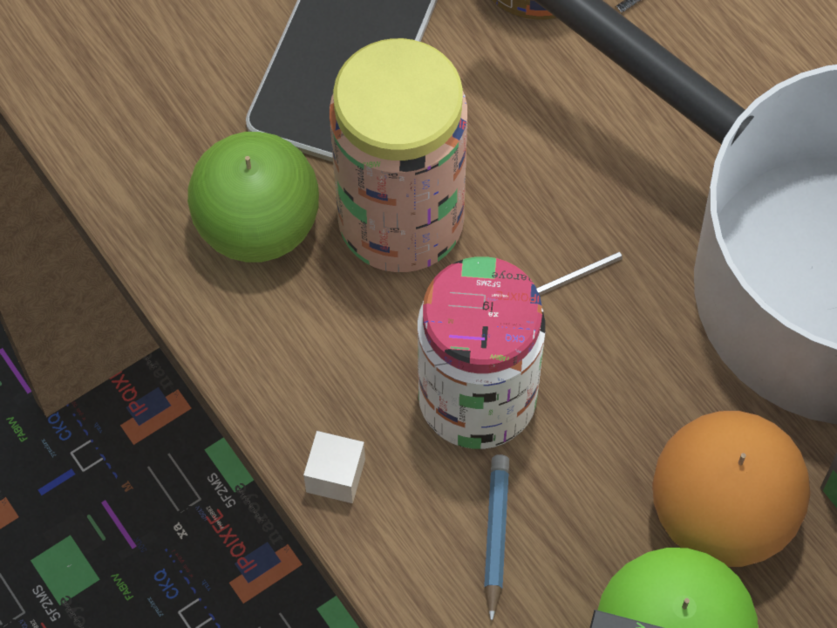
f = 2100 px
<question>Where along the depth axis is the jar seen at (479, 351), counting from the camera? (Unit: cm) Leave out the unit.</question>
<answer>101.7</answer>
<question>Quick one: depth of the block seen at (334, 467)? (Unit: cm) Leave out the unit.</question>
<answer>108.6</answer>
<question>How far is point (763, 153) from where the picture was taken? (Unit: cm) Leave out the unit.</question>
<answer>115.8</answer>
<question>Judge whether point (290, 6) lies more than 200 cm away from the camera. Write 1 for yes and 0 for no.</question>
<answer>0</answer>
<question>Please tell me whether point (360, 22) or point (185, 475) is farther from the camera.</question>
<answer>point (185, 475)</answer>
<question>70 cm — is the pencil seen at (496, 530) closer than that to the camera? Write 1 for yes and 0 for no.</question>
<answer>0</answer>
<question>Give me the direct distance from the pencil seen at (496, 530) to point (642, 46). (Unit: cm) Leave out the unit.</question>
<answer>26.3</answer>
